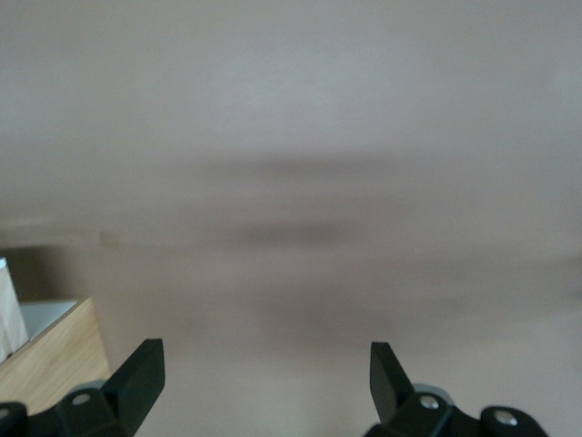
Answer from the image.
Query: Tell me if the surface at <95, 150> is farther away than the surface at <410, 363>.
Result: Nope
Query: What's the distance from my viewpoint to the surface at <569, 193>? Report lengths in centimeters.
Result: 50.5 cm
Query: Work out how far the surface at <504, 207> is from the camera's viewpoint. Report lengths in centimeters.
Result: 51.1 cm
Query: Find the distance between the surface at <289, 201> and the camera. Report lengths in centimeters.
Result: 51.3 cm
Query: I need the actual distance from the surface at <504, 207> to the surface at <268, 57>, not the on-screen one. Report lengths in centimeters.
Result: 39.6 cm
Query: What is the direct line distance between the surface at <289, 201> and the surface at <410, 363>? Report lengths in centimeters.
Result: 34.3 cm
